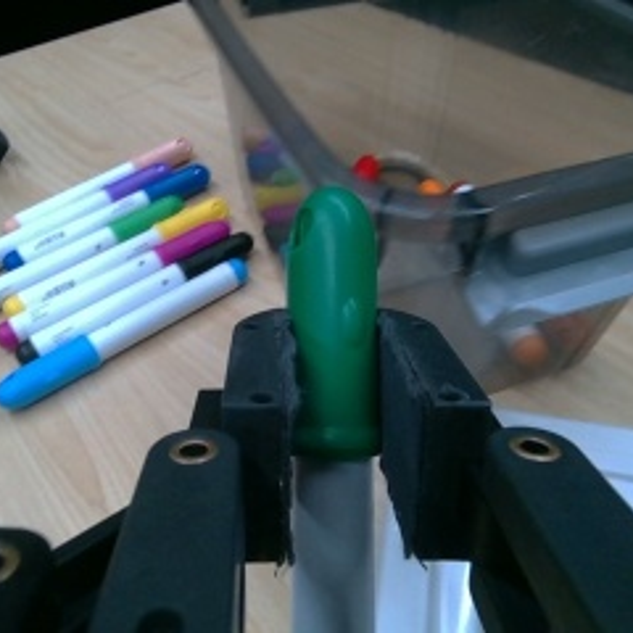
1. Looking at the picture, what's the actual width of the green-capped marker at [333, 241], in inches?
Just about 0.6 inches.
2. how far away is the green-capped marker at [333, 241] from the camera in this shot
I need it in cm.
It's about 10.5 centimeters away.
